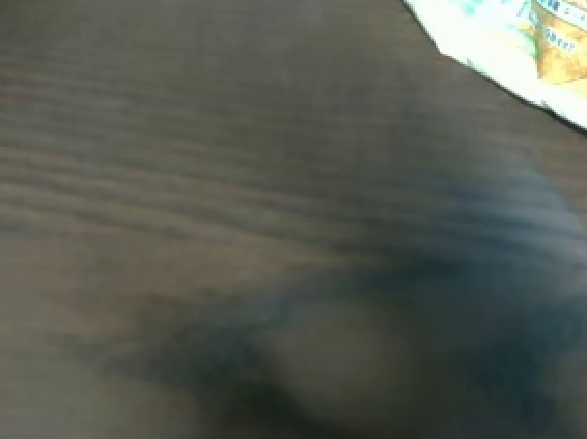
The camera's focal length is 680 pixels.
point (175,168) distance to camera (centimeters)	23.8
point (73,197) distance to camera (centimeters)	23.7
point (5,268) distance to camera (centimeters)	22.8
